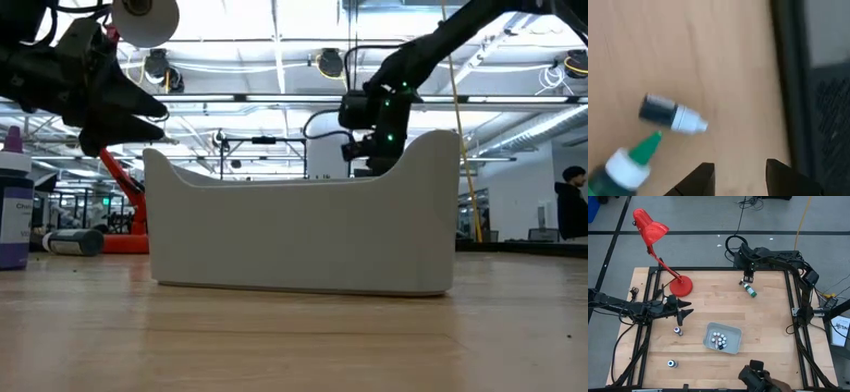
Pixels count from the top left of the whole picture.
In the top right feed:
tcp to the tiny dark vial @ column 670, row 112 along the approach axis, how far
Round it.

Approximately 5 centimeters.

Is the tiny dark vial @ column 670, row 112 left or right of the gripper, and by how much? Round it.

Left 4 centimeters.

